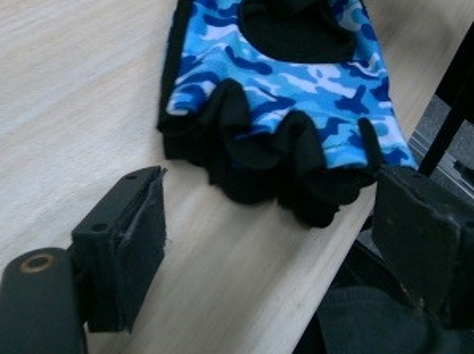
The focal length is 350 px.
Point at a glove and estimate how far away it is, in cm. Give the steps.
Position in the image: (274, 80)
Endpoints: (160, 95), (389, 104)
Apparent size = √((389 - 160)² + (104 - 95)²) = 229 px
Real size ≈ 8.9 cm
Distance from the camera = focal length · real size / apparent size = 350 · 8.9 / 229 = 13.6 cm
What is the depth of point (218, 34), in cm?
13.0
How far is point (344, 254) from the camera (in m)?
0.127
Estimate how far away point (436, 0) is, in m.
0.245
